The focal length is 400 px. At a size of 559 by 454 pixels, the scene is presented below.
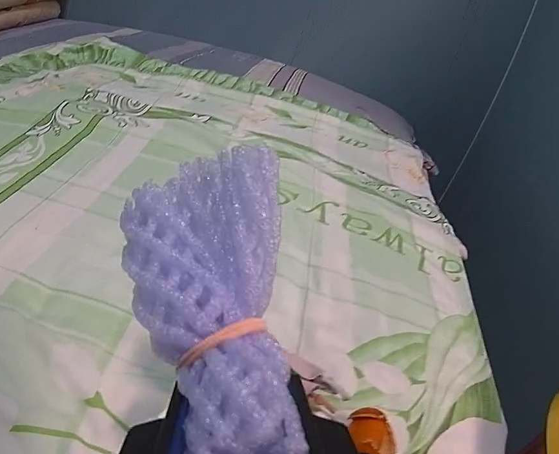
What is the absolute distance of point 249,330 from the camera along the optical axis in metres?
0.110

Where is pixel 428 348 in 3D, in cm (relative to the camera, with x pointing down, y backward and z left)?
(12.8, -40.6, -16.9)

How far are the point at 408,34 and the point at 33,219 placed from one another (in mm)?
1607

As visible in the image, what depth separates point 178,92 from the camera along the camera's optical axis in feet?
2.779

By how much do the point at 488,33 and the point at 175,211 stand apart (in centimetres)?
178.8

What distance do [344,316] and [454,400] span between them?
5.87 inches

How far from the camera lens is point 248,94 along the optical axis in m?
0.901

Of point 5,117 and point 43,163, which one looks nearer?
point 43,163

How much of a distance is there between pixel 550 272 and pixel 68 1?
2.298 meters

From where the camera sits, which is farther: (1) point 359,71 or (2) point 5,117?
(1) point 359,71

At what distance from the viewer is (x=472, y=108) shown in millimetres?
1569

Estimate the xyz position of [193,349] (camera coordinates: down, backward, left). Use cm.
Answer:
(3.3, -10.3, 2.3)

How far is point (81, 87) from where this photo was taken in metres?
0.727

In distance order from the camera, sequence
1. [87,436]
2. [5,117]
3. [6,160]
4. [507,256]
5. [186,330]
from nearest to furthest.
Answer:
[186,330] → [87,436] → [6,160] → [5,117] → [507,256]

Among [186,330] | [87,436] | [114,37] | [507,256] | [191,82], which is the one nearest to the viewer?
[186,330]

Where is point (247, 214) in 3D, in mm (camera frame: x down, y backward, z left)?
(-4, -133, 11)

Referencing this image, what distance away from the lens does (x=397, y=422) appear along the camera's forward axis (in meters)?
0.308

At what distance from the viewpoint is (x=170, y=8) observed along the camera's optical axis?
160.1cm

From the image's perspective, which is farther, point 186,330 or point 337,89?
point 337,89

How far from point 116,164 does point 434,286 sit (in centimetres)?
47.0

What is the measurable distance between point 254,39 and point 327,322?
5.109 feet

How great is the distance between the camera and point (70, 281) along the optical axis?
322 mm

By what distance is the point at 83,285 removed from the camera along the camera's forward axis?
32.3 centimetres
